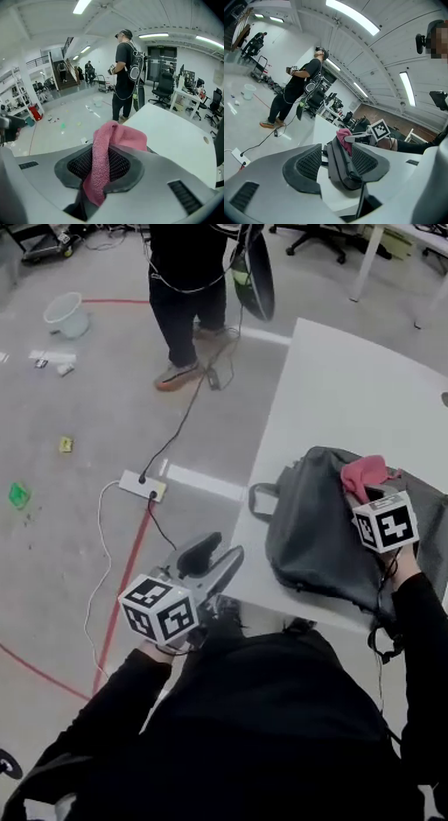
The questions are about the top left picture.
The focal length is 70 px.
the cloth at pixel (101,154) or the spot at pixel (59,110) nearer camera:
the cloth at pixel (101,154)
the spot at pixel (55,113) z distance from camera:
1.73 m
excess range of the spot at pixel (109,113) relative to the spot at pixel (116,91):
0.74 m
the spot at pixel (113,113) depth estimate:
1.31 m
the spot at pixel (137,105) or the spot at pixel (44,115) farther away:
the spot at pixel (44,115)
